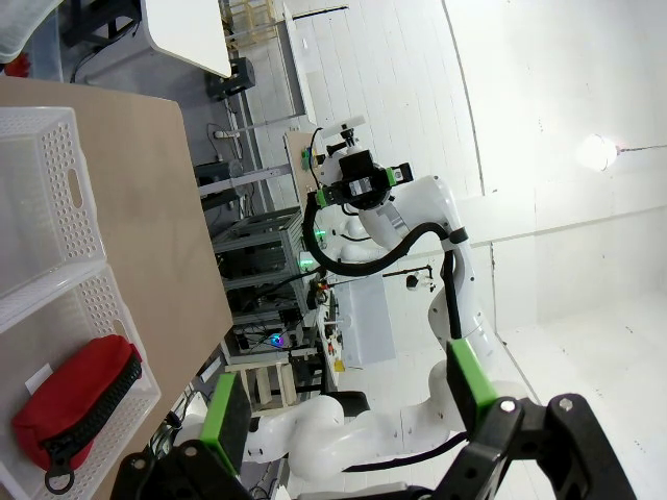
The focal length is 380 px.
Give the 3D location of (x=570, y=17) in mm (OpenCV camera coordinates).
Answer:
(2823, -2842, 3214)

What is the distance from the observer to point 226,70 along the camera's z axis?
122.9cm

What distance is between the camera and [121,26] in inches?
63.50

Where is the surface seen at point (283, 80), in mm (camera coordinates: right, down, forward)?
(-548, -1929, 3854)

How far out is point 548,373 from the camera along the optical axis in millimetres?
3470

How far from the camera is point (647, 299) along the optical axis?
3.89 m

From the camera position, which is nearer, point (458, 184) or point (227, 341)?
point (227, 341)

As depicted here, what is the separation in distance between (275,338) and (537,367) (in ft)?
9.44

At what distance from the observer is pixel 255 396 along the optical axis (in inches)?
114.12

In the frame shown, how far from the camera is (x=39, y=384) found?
0.34 m

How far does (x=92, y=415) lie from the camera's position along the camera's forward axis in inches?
12.80

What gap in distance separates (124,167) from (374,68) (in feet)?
12.38

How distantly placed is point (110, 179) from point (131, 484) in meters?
0.61

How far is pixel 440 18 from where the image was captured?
348.8 cm

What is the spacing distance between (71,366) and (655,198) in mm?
5717

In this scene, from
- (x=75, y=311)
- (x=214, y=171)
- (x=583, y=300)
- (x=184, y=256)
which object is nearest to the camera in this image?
(x=75, y=311)

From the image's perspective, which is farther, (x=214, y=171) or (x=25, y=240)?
(x=214, y=171)

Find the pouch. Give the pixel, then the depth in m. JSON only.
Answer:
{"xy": [74, 397], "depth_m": 0.332}
